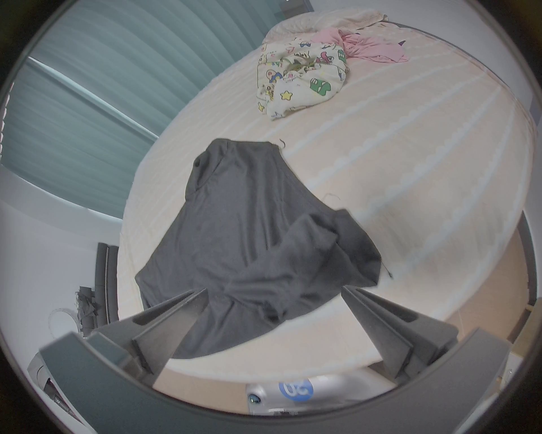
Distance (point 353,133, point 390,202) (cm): 12
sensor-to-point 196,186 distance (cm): 32
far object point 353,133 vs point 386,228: point 353,133
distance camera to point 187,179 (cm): 39
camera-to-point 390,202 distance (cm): 15
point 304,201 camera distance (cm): 20
